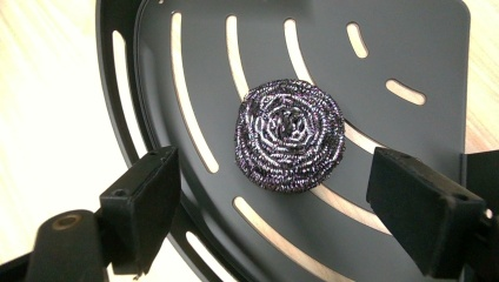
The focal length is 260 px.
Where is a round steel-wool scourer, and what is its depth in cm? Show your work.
Location: (290, 134)
Edge pixels: (290, 79), (290, 192)
Apparent size = 192 - 79 = 113 px
True size ~ 5.7 cm
Distance = focal length * true size / apparent size = 260 * 5.7 / 113 = 13.1 cm
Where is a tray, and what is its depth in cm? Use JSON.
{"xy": [406, 40], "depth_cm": 15.8}
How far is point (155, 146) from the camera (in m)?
0.168
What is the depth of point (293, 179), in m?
0.123
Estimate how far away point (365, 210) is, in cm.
15.0
